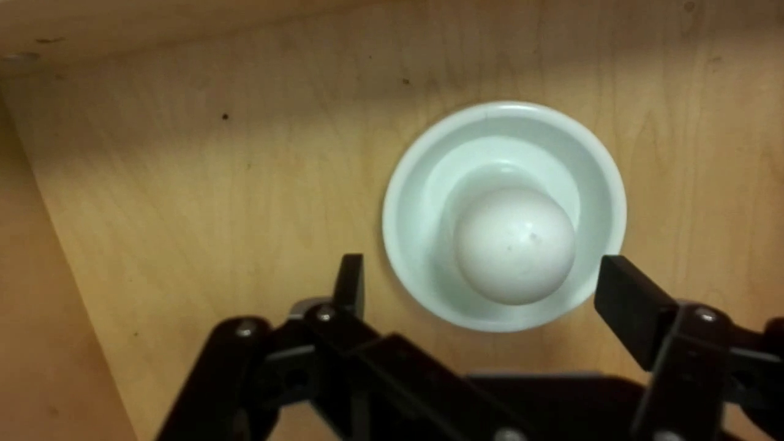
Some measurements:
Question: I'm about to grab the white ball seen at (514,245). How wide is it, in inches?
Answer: I'd estimate 1.6 in.

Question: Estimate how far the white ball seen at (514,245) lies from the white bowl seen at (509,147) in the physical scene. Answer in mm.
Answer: About 60 mm.

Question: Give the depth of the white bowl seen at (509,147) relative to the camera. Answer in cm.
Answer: It's roughly 19.3 cm from the lens.

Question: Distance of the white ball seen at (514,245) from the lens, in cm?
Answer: It's 14.9 cm away.

